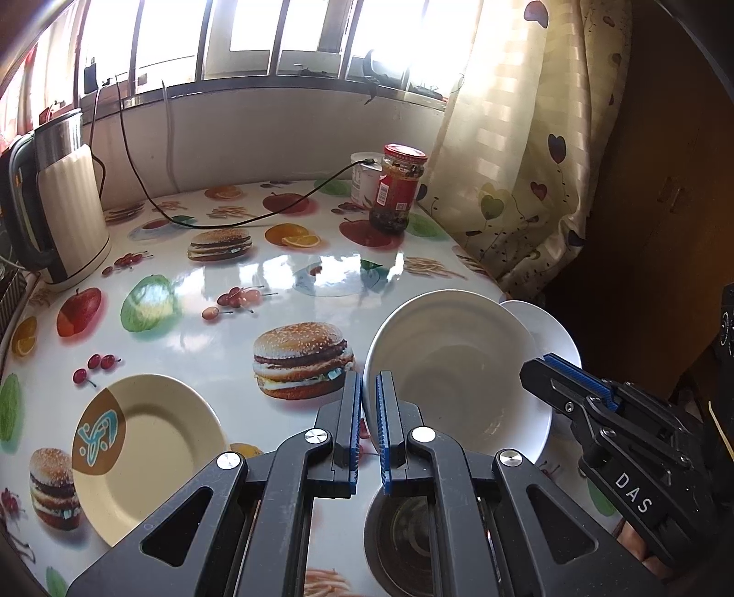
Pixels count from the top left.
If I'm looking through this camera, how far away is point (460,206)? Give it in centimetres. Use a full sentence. Relative to the camera, point (460,206) sits at a depth of 53.8 cm.
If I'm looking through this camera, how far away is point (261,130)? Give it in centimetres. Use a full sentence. Relative to the camera, point (261,130) sits at a depth of 43.7 cm.
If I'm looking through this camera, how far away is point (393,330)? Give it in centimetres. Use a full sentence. Relative to the camera, point (393,330) sits at a depth of 14.0 cm.
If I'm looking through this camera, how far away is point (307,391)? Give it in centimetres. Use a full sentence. Relative to the camera, point (307,391) sits at a depth of 23.4 cm.
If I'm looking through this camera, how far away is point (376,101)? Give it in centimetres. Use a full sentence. Relative to the camera, point (376,101) sits at a depth of 47.2 cm.
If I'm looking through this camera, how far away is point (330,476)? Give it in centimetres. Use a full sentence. Relative to the camera, point (330,476) sits at a depth of 6.8 cm.
